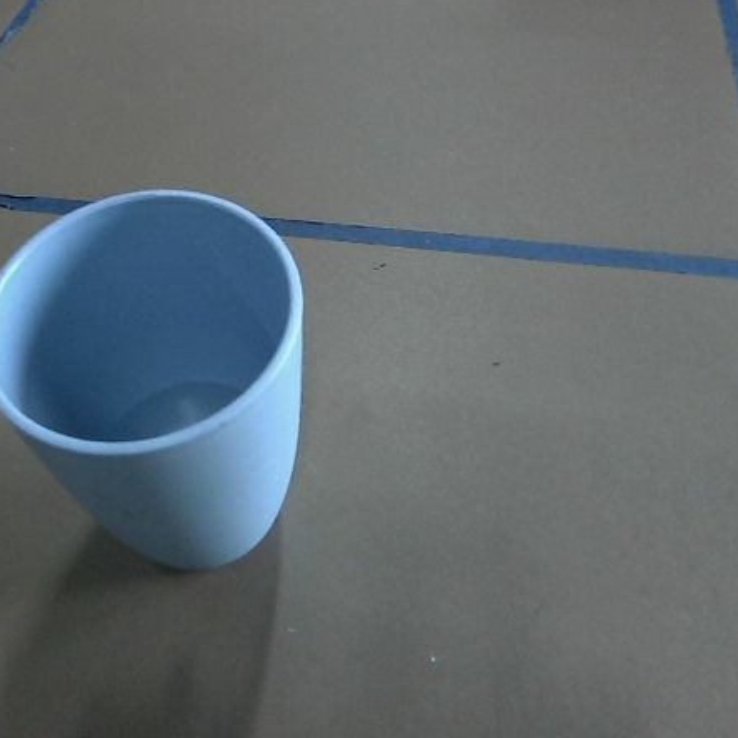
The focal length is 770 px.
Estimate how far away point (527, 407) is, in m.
0.28
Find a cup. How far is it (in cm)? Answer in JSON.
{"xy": [139, 339], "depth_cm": 23.8}
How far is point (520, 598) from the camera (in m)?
0.24
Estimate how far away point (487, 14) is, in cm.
42.7
